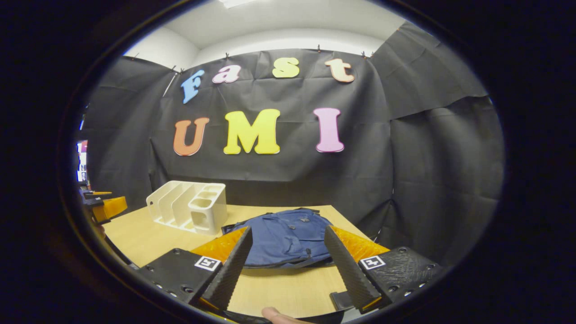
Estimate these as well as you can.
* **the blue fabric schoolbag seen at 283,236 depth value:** 35.3 cm
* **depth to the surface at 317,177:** 85.1 cm
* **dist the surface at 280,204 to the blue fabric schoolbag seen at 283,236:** 53.5 cm
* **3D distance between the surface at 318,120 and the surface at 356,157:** 34.0 cm
